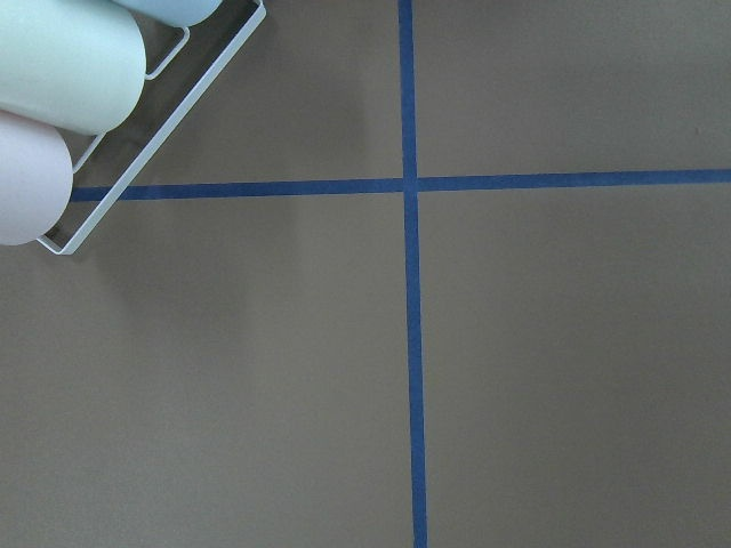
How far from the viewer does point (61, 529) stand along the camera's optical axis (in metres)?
0.386

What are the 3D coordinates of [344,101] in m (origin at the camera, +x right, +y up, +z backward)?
(-0.016, 0.126, -0.380)

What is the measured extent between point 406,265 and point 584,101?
0.173 metres

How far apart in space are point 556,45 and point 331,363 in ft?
0.917

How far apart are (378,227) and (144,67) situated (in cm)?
17.8

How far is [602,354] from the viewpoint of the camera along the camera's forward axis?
0.382 meters

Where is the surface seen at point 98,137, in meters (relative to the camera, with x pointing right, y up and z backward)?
(-0.189, 0.099, -0.375)

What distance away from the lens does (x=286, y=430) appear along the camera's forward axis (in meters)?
0.384

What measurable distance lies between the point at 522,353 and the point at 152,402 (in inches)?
10.61

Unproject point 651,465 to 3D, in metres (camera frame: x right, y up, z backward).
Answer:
(0.206, -0.136, -0.383)

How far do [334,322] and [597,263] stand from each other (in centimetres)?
19.4

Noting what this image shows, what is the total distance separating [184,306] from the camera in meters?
0.383

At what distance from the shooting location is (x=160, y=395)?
384mm

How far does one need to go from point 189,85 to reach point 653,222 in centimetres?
34.7

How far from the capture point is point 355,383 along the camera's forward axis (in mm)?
383

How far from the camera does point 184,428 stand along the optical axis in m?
0.385

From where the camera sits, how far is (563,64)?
37.9cm

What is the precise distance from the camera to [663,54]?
378 mm
